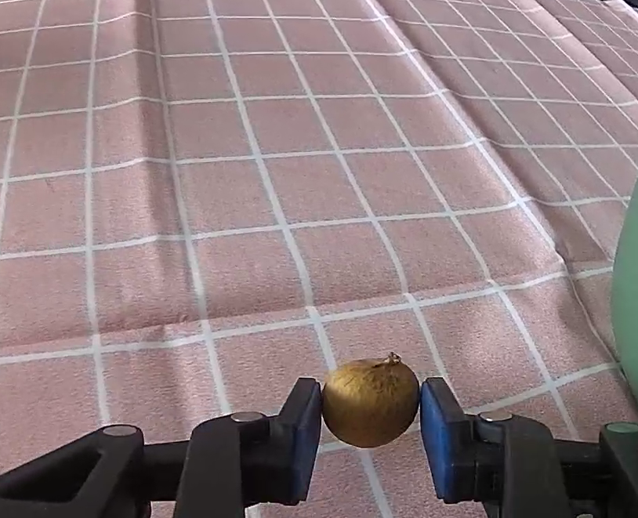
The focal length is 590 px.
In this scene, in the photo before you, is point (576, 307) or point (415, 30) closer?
point (576, 307)

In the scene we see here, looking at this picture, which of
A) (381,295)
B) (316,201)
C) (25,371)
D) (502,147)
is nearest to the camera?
(25,371)

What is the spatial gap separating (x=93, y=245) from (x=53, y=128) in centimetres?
8.1

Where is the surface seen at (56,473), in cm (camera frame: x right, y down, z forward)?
(-4.2, 3.3, 8.0)

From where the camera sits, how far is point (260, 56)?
1.058 feet

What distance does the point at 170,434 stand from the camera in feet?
0.561

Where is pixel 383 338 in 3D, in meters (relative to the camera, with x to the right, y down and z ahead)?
(0.023, 0.029, 0.209)

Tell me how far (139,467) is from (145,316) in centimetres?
11.0

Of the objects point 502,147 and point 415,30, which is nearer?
point 502,147

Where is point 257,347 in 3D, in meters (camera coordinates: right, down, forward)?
(-0.021, 0.030, 0.197)

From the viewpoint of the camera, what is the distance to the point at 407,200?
0.261 metres

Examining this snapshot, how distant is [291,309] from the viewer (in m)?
0.210

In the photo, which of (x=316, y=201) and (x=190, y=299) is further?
(x=316, y=201)

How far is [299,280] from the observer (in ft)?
0.714

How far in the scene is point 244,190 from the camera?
9.70 inches

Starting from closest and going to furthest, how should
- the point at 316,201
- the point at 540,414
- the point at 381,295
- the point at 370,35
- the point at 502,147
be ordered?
the point at 540,414
the point at 381,295
the point at 316,201
the point at 502,147
the point at 370,35

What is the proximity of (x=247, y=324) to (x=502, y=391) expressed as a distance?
9.5 centimetres

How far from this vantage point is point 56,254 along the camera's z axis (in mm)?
206

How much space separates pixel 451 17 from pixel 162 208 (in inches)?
11.63

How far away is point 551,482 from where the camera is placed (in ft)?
0.255

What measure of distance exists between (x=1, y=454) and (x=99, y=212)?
0.345ft

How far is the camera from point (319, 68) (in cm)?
32.5

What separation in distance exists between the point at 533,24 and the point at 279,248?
34.9 cm
